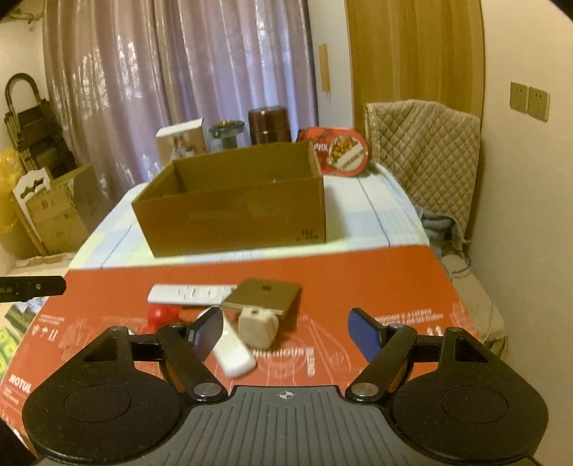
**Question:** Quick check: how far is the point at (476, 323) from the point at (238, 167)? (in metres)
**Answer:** Roughly 0.770 metres.

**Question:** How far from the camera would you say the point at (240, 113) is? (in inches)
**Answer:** Roughly 55.5 inches.

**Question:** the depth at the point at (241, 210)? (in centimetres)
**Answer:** Roughly 41.8 centimetres.

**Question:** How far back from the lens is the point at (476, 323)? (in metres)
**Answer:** Roughly 0.608 metres.

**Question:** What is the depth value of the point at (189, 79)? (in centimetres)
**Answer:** Roughly 125.0 centimetres.

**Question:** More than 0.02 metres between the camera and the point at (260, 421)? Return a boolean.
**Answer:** True

